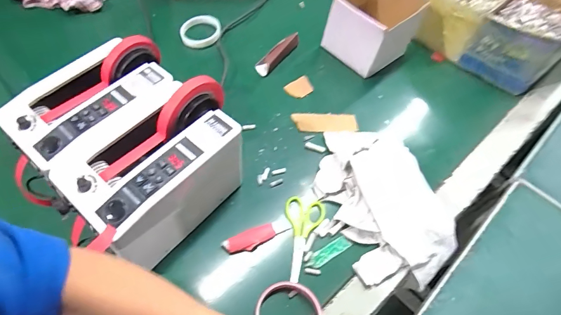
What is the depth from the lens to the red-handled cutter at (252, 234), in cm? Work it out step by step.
Edges: (226, 252), (287, 220)
Actual span across the view ≈ 10.1 cm
Span in pixels = √((287 − 226)² + (252 − 220)²) = 69 px
Focal length ≈ 360 px
Distance from the camera = focal length × actual span ÷ span in pixels = 360 × 10.1 ÷ 69 = 52.7 cm
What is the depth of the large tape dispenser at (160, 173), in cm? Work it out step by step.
Edges: (78, 217), (222, 89)
Actual span across the view ≈ 27.2 cm
Span in pixels = √((222 − 78)² + (217 − 89)²) = 193 px
Distance from the camera = focal length × actual span ÷ span in pixels = 360 × 27.2 ÷ 193 = 50.7 cm
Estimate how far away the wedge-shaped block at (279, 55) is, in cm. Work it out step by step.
Edges: (257, 74), (298, 34)
Actual span across the view ≈ 11.6 cm
Span in pixels = √((298 − 257)² + (74 − 34)²) = 57 px
Distance from the camera = focal length × actual span ÷ span in pixels = 360 × 11.6 ÷ 57 = 73.3 cm
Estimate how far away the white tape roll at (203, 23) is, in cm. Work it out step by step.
Edges: (178, 31), (222, 31)
Actual span across the view ≈ 9.6 cm
Span in pixels = 222 − 178 = 44 px
Distance from the camera = focal length × actual span ÷ span in pixels = 360 × 9.6 ÷ 44 = 78.5 cm
